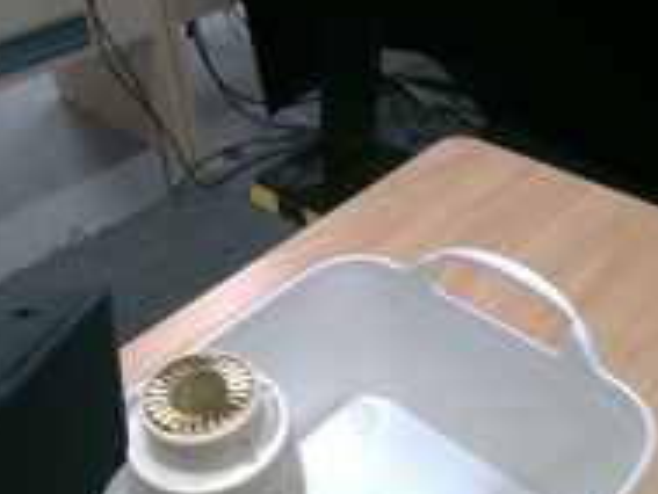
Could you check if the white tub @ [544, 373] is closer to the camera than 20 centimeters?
No.
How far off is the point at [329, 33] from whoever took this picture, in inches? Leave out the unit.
59
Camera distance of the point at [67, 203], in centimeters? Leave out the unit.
171
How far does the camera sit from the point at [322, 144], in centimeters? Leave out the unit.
168
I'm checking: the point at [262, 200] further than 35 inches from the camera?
Yes.
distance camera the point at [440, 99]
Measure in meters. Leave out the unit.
1.88
